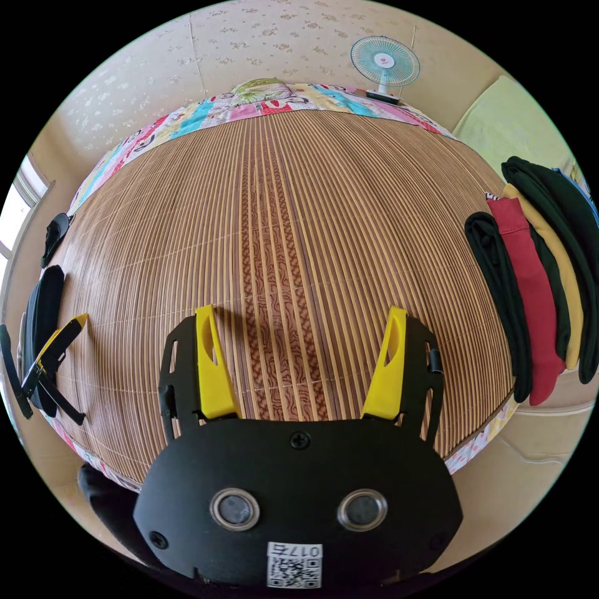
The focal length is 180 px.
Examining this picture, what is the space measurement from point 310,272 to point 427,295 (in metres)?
0.15

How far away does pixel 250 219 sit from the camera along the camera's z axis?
8.44 inches

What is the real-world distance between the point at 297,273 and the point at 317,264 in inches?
1.02

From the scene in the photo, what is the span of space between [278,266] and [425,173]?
14.81 inches

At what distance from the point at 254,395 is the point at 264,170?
330 millimetres

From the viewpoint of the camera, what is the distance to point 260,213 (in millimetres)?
217

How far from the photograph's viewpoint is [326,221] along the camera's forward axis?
0.21 meters

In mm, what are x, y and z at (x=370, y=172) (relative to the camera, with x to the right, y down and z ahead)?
(124, -234, 239)

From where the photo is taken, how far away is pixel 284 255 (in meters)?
0.20

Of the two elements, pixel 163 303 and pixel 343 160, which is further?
pixel 343 160

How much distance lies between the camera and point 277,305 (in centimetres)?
18.3

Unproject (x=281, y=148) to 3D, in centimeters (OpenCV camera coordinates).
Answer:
(-3.7, -31.7, 26.6)

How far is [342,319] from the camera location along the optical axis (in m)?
0.18

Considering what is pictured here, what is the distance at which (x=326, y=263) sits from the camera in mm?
195

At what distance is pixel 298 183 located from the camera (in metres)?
0.23

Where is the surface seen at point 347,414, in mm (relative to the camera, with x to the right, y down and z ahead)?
(47, 105, 150)

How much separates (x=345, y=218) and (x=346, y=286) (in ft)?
0.32

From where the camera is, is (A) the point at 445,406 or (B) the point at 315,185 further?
(B) the point at 315,185

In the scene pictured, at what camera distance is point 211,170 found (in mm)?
254

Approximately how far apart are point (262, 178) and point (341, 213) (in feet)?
0.48
